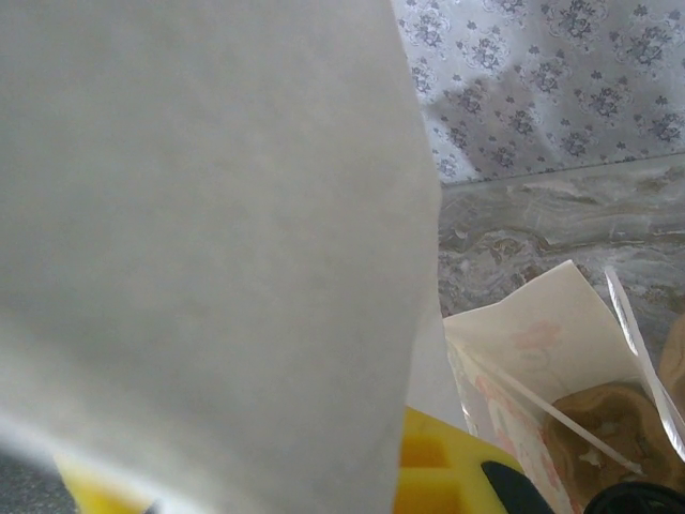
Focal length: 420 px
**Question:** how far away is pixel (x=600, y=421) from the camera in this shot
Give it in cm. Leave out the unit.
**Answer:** 41.9

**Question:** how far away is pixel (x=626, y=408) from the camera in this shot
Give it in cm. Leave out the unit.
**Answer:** 39.9

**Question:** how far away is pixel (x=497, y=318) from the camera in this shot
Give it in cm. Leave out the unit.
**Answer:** 31.2

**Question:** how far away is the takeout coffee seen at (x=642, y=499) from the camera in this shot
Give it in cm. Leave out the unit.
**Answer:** 28.7

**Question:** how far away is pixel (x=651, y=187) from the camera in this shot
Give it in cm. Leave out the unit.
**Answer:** 55.8

